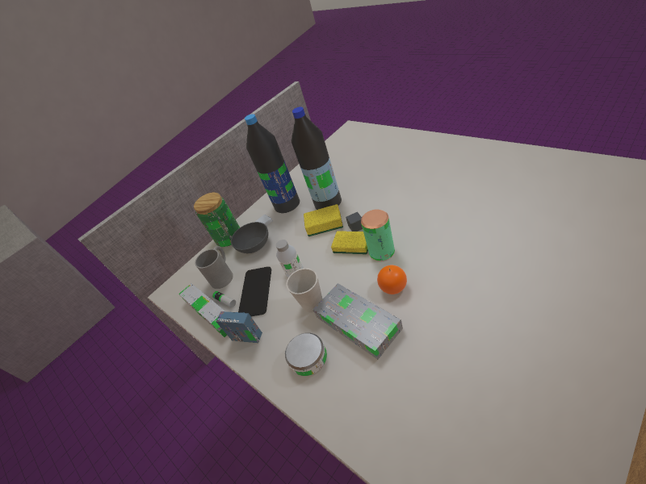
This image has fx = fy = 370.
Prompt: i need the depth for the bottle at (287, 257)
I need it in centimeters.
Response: Close to 91.4 centimeters.

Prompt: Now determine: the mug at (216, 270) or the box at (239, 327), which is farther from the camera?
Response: The more distant is the mug.

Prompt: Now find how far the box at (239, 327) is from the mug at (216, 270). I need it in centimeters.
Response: I get 21.6 centimeters.

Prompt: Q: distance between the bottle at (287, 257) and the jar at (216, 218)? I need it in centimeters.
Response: 27.7 centimeters

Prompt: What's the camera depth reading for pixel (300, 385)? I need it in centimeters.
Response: That's 75.0 centimeters.

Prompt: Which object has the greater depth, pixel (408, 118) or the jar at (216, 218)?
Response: Pixel (408, 118) is more distant.

